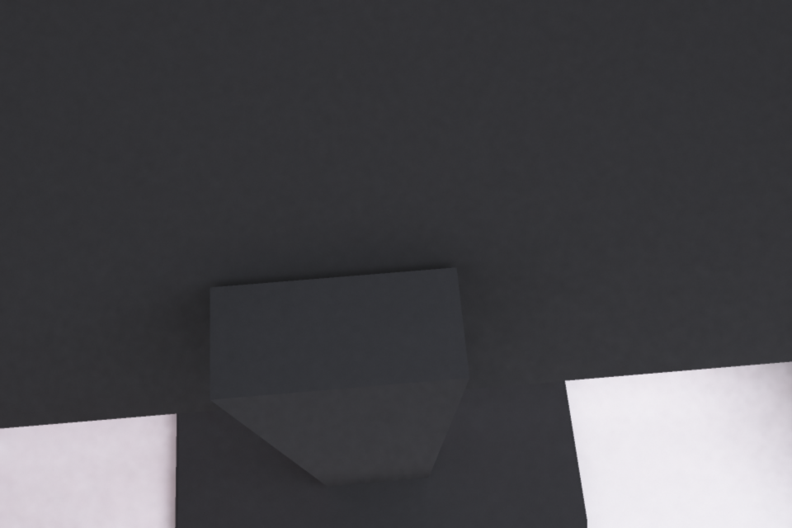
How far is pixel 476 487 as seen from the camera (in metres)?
0.415

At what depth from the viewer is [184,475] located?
1.373 ft

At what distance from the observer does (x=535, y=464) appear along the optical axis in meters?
0.419

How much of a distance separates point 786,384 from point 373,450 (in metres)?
0.288

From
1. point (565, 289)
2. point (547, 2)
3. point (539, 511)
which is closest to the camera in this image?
point (547, 2)

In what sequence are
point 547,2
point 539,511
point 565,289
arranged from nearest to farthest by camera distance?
point 547,2, point 565,289, point 539,511

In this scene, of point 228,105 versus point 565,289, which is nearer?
point 228,105

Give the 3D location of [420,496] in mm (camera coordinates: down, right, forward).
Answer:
(125, 13, 414)

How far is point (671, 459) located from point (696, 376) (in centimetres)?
5.1

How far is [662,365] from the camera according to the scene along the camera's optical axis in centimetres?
30.9

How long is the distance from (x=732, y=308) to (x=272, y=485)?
271 mm

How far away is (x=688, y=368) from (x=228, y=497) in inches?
9.70

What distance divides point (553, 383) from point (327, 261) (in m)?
0.296

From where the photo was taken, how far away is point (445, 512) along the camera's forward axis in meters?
0.411

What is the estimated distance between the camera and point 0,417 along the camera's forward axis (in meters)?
0.296

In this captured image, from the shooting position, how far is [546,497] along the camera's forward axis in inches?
16.27

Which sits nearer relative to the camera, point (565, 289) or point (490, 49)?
point (490, 49)

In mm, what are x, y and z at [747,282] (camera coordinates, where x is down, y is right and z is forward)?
(5, 95, 208)

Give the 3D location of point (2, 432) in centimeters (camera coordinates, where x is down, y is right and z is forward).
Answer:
(9.6, -22.3, 43.7)

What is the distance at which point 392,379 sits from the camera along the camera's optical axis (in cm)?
16.3

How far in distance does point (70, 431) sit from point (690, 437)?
35.1 cm

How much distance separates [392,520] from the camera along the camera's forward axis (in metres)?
0.410
